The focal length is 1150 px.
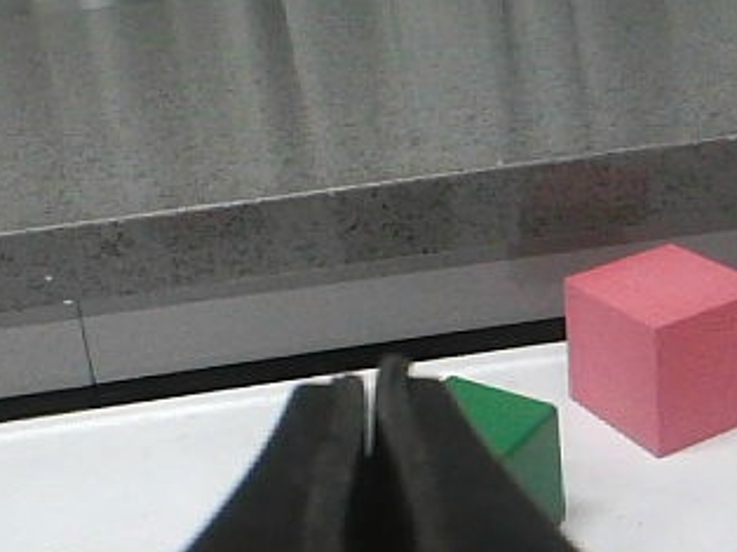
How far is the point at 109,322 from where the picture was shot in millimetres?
560

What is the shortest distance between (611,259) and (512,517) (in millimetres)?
485

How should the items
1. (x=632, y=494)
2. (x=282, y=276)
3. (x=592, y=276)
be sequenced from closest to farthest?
1. (x=632, y=494)
2. (x=592, y=276)
3. (x=282, y=276)

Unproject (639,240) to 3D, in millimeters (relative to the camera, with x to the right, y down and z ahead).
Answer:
(131, -17, 558)

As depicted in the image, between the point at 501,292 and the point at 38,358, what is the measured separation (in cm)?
22.8

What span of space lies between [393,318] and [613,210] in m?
0.120

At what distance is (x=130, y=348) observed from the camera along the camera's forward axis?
569mm

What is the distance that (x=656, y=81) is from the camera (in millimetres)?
638

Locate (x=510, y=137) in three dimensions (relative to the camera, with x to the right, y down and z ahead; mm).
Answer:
(71, -69, 574)

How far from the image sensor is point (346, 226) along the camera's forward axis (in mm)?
541

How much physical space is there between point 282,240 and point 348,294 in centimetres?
4.6

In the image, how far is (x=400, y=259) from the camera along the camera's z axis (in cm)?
55.3

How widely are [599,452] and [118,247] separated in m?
0.234

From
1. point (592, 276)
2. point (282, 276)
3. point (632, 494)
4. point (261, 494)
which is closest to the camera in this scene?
point (261, 494)

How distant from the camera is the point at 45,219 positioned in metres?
0.537

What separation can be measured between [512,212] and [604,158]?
0.050 meters

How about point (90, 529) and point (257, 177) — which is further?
point (257, 177)

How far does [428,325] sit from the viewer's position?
575 millimetres

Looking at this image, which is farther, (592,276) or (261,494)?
(592,276)

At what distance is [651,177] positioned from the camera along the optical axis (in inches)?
21.34

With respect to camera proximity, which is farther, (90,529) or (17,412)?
(17,412)

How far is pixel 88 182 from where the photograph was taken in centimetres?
58.4

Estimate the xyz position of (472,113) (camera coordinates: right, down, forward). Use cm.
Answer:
(5.7, -8.8, 62.2)
